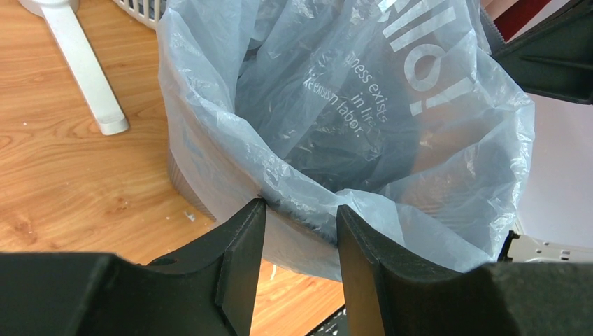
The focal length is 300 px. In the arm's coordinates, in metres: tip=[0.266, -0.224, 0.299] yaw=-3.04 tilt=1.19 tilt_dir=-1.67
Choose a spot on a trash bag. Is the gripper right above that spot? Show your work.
Trash bag: at (345, 101)
Going straight down, the gripper lands at: (300, 208)
Error right in the image ≈ 0.079 m
Error up in the image ≈ 0.113 m
Image right, in the arm's axes = (cos(yaw), sin(yaw)) = (cos(-3.04), sin(-3.04)) = (-0.995, -0.101)
Image up, in the arm's axes = (-sin(yaw), cos(yaw)) = (0.101, -0.995)
Move = error right * image right + error up * image up = 0.079 * (-0.995, -0.101) + 0.113 * (0.101, -0.995) = (-0.067, -0.120) m
Target = tip + move = (0.266, -0.224) + (-0.067, -0.120) = (0.199, -0.344) m
Distance to move = sqrt((-0.067)^2 + (-0.120)^2) = 0.137 m
Lined up (within 0.02 m)? 0.137 >= 0.02, so no
